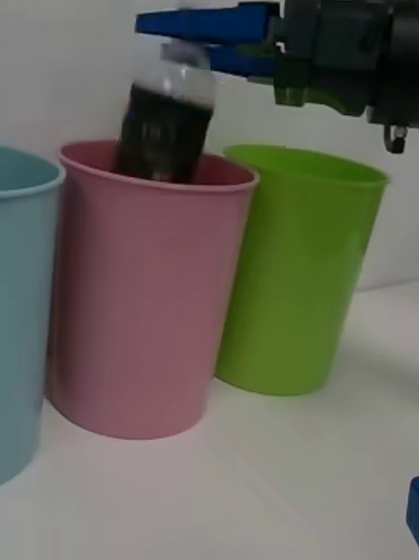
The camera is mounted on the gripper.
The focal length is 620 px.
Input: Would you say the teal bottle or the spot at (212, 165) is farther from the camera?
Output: teal bottle not found
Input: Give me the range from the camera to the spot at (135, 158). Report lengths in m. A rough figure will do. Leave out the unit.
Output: 0.47
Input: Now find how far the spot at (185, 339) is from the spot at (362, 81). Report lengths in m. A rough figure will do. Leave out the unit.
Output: 0.22
